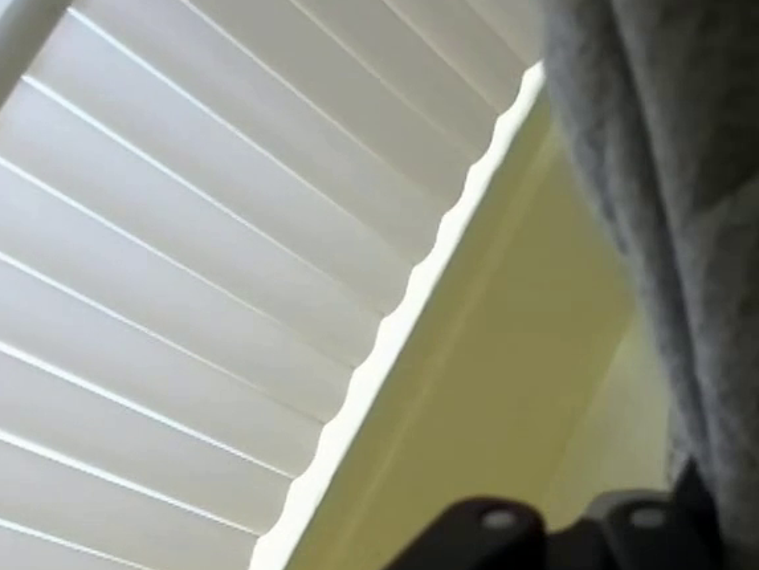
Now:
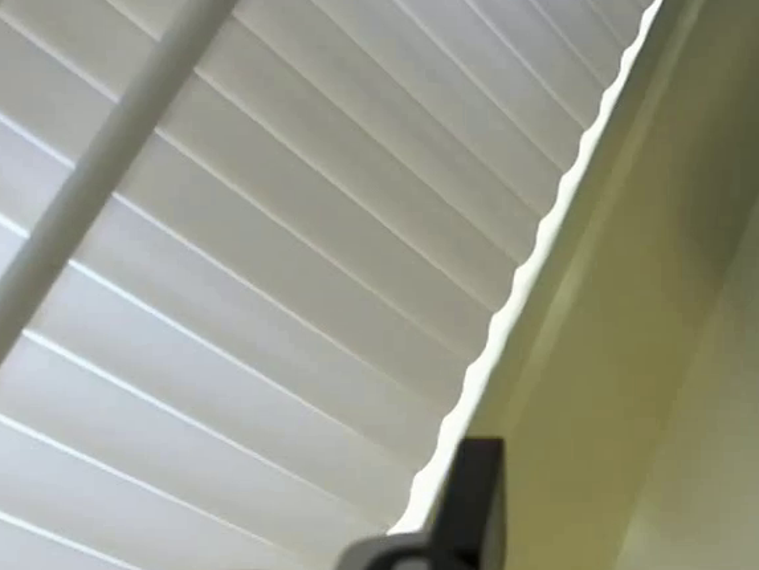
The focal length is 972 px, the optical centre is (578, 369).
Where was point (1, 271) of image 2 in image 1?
[0, 12]
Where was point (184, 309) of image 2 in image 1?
[184, 74]
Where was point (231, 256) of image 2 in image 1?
[231, 25]
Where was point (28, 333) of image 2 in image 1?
[27, 80]
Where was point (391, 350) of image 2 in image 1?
[390, 142]
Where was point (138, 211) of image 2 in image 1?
out of view
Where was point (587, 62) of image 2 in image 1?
out of view
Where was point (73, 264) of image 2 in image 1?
[72, 14]
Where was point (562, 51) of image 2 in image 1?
out of view
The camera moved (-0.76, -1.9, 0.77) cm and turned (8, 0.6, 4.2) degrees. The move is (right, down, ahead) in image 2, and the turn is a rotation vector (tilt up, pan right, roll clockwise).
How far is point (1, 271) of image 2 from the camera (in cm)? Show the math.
Match in image 1: (0, 12)
Lens distortion: small
Corrected for the turn = (0, 12) rotated by (-8, -0.6, -4.2) degrees = (-11, 199)
Parallax in y = 199 - 271 = -72 px
Pixels from centre = 199 - 369 = -170 px
Depth = (focal length * move down - pixels from centre * move ahead) / parallax = (972 * (-1.9) - (-170) * 0.77) / (-72) = (-1846.8 - (-130.9)) / (-72) = -1715.9 / (-72) = 23.8 cm
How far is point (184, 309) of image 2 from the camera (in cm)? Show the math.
Match in image 1: (184, 74)
Lens distortion: small
Corrected for the turn = (184, 74) rotated by (-8, -0.6, -4.2) degrees = (169, 245)
Parallax in y = 245 - 309 = -64 px
Pixels from centre = 245 - 369 = -124 px
Depth = (focal length * move down - pixels from centre * move ahead) / parallax = (972 * (-1.9) - (-124) * 0.77) / (-64) = (-1846.8 - (-95.48)) / (-64) = -1751.32 / (-64) = 27.4 cm
